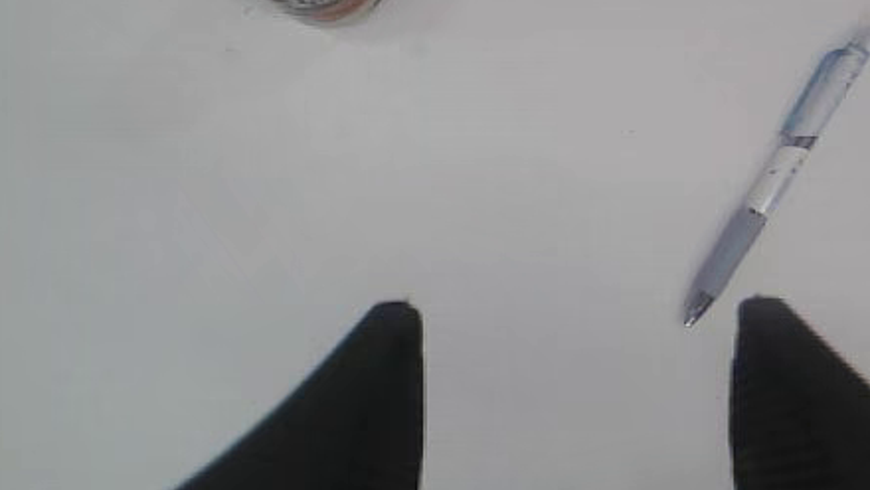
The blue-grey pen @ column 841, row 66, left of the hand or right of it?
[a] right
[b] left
[a] right
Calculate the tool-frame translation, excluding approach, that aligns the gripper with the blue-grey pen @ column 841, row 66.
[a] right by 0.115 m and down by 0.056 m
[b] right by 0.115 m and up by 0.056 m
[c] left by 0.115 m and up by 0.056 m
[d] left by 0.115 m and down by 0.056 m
[a] right by 0.115 m and down by 0.056 m
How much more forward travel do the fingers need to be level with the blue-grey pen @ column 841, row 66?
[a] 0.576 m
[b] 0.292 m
[b] 0.292 m
